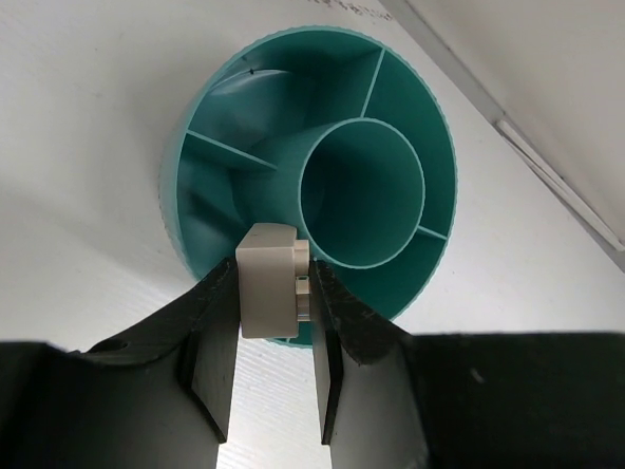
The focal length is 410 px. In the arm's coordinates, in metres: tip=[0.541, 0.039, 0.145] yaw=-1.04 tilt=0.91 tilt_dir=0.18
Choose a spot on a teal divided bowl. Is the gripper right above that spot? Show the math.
Teal divided bowl: at (314, 133)
Where the gripper would land: (274, 266)
Gap right in the picture ≈ 0.027 m
Gap up in the picture ≈ 0.052 m
Picture right, in the arm's axes = (cos(yaw), sin(yaw)) = (cos(-1.04), sin(-1.04)) = (0.506, -0.862)
Picture up, in the arm's axes = (-sin(yaw), cos(yaw)) = (0.862, 0.506)
Move = gap right · picture right + gap up · picture up = 0.027 · (0.506, -0.862) + 0.052 · (0.862, 0.506) = (0.058, 0.003) m
Goal = tip + move = (0.541, 0.039) + (0.058, 0.003) = (0.599, 0.042) m
Length of the move = √(0.058² + 0.003²) = 0.058 m
Lined up (within 0.02 m)? 0.058 ≥ 0.02, so no
